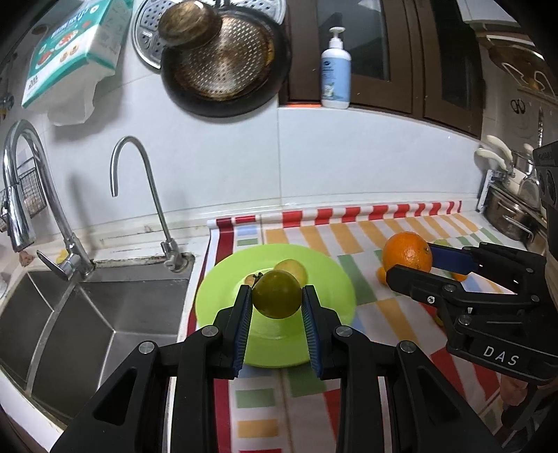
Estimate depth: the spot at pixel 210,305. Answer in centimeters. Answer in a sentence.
The camera sees the spot at pixel 210,305 at a depth of 27.2 centimeters.
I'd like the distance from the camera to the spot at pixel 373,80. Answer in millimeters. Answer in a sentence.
The spot at pixel 373,80 lies at roughly 370 millimeters from the camera.
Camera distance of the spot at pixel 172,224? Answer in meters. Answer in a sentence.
The depth of the spot at pixel 172,224 is 0.429 meters.
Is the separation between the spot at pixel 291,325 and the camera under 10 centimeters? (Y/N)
N.
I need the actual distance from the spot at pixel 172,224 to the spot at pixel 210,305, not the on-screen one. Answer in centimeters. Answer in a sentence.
The estimated distance from the spot at pixel 210,305 to the spot at pixel 172,224 is 24.1 centimeters.
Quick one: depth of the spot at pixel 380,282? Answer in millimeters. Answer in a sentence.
From the viewpoint of this photo, the spot at pixel 380,282 is 310 millimeters away.
